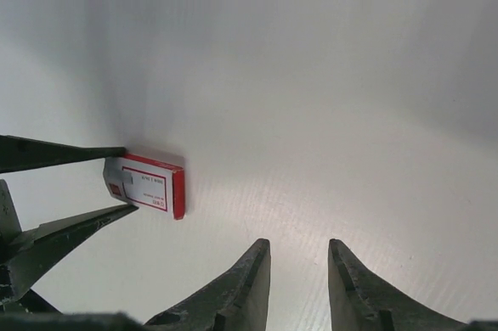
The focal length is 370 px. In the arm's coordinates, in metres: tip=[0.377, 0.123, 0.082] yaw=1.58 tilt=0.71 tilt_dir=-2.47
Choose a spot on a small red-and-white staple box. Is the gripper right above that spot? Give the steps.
Small red-and-white staple box: at (144, 180)
Spot straight below the gripper: (357, 194)
Gap right in the image ≈ -0.158 m
Gap up in the image ≈ -0.010 m, ignoring height (the point only appears above the landing spot because of the viewpoint)
Image right, in the arm's axes = (cos(yaw), sin(yaw)) = (cos(1.58), sin(1.58)) = (-0.009, 1.000)
Image up, in the arm's axes = (-sin(yaw), cos(yaw)) = (-1.000, -0.009)
Move = gap right × image right + gap up × image up = -0.158 × (-0.009, 1.000) + (-0.010) × (-1.000, -0.009) = (0.011, -0.158) m
New position = tip + move = (0.377, 0.123) + (0.011, -0.158) = (0.388, -0.035) m
Distance to move = √(0.011² + (-0.158)²) = 0.158 m
Lined up (within 0.02 m)? 0.158 ≥ 0.02, so no
